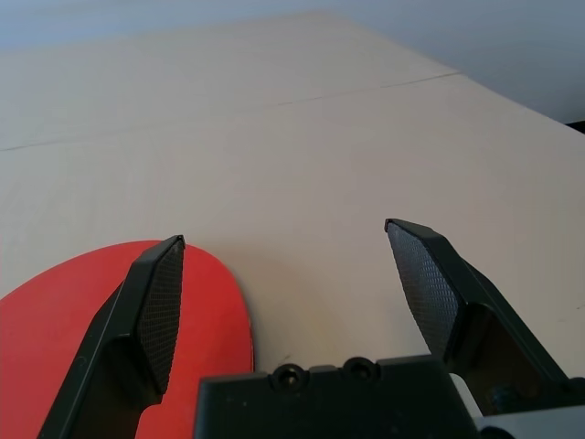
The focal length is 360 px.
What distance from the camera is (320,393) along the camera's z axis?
0.197ft

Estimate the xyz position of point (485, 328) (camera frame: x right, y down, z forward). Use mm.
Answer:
(46, 25, 82)

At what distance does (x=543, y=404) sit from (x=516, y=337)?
0.013 meters

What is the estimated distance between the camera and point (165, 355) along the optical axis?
9.8 cm

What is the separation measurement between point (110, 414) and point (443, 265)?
87mm

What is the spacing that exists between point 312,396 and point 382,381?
0.013m

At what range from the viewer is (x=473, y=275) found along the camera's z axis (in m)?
0.090

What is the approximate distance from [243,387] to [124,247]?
0.601ft

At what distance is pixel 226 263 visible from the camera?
0.211 m

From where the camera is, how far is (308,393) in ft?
0.198

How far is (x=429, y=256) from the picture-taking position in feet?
0.325

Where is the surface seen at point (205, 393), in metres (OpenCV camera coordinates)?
(-0.014, 0.030, 0.061)

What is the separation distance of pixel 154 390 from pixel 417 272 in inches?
3.14

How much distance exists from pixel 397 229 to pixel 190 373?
10.9 cm

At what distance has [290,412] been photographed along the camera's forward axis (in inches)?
2.26

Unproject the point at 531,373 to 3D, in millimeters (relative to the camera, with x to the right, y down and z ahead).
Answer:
(47, 29, 68)

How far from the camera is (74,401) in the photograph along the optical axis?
65 millimetres

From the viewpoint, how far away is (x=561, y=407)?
0.199 feet
